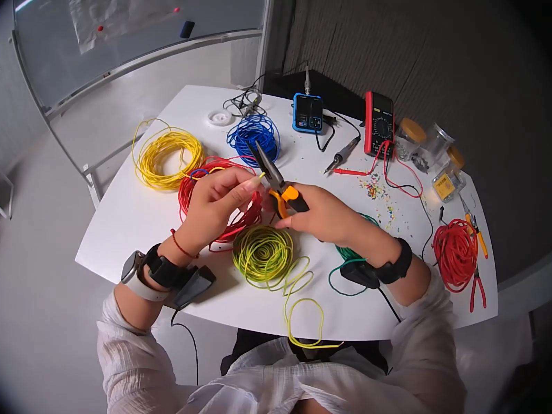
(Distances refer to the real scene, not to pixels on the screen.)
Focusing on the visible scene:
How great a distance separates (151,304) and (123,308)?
44mm

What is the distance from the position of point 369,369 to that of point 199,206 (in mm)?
499

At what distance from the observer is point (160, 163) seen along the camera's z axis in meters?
0.39

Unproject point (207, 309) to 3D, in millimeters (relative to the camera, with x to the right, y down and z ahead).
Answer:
(-100, 155, 277)

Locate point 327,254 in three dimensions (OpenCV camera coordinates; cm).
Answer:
(8.9, 8.1, 35.3)

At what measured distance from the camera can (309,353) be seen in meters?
0.49

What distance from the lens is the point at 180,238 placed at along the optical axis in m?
0.23

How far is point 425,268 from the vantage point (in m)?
0.24

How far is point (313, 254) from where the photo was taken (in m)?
0.35

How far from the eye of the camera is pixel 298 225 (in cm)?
23.7

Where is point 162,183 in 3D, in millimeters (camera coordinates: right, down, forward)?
(-200, -42, 335)

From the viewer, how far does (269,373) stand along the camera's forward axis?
235mm

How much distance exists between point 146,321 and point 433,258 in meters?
0.57

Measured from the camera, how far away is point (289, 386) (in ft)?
0.69

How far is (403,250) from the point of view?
23.2 cm

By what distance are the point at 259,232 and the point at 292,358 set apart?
30.4 cm

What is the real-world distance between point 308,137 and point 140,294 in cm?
47.3

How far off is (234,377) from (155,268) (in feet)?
0.61
